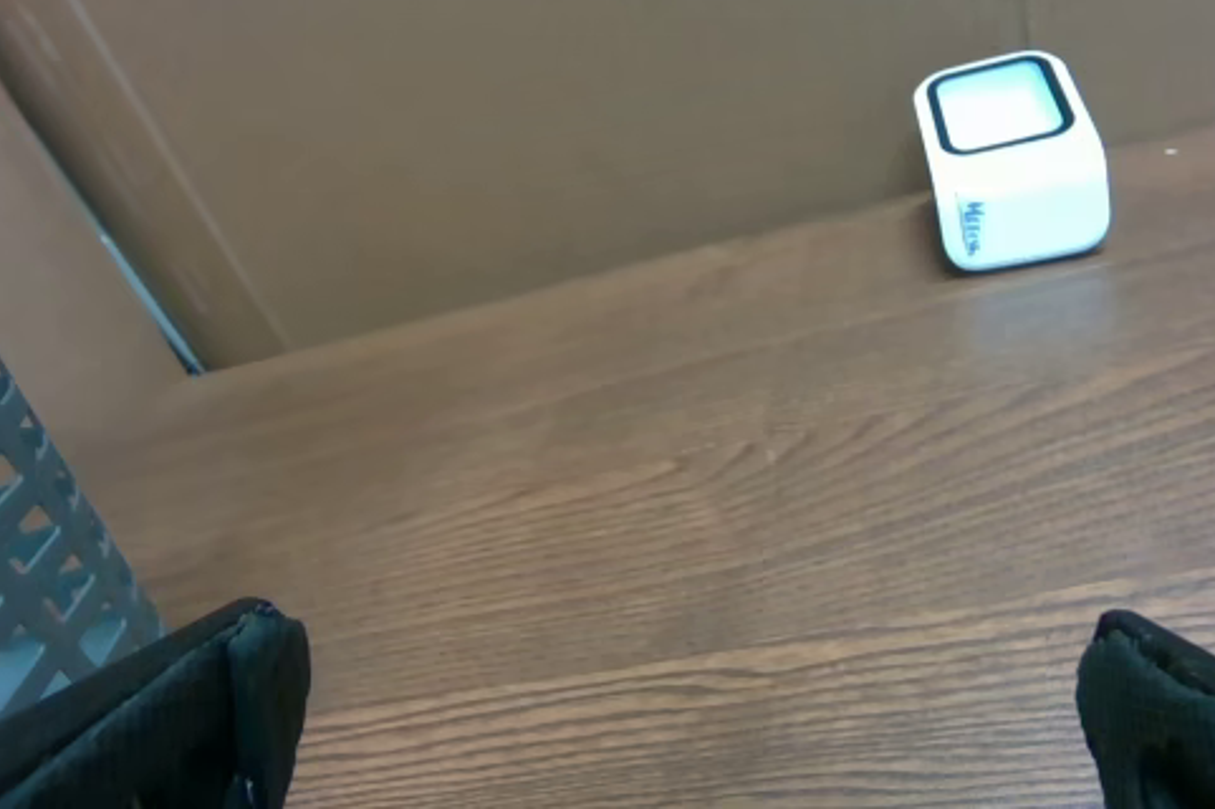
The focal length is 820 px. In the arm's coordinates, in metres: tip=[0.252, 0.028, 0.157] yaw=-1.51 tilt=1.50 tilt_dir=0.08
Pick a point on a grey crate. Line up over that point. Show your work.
Grey crate: at (11, 605)
Spot straight below the gripper: below the image
Gap right in the image ≈ -0.239 m
Gap up in the image ≈ 0.120 m
Image right, in the arm's axes = (cos(yaw), sin(yaw)) = (cos(-1.51), sin(-1.51)) = (0.061, -0.998)
Image up, in the arm's axes = (-sin(yaw), cos(yaw)) = (0.998, 0.061)
Move = gap right × image right + gap up × image up = -0.239 × (0.061, -0.998) + 0.120 × (0.998, 0.061) = (0.105, 0.246) m
Goal = tip + move = (0.252, 0.028) + (0.105, 0.246) = (0.357, 0.274) m
Length of the move = √(0.105² + 0.246²) = 0.267 m
Lined up already (within 0.02 m)? 0.267 ≥ 0.02, so no
